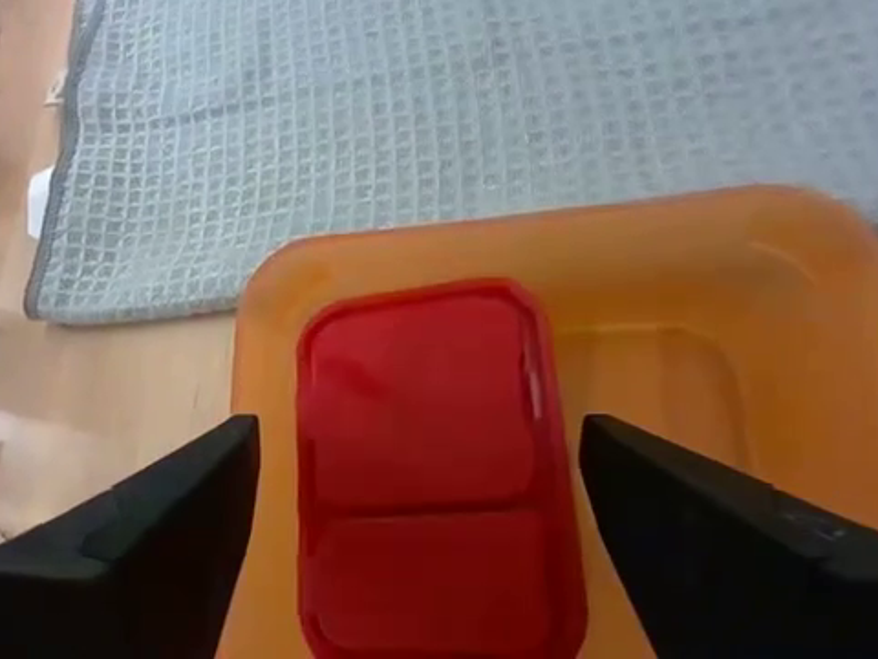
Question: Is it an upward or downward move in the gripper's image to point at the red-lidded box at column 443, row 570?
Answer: down

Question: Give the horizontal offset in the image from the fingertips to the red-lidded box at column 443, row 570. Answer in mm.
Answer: right: 2

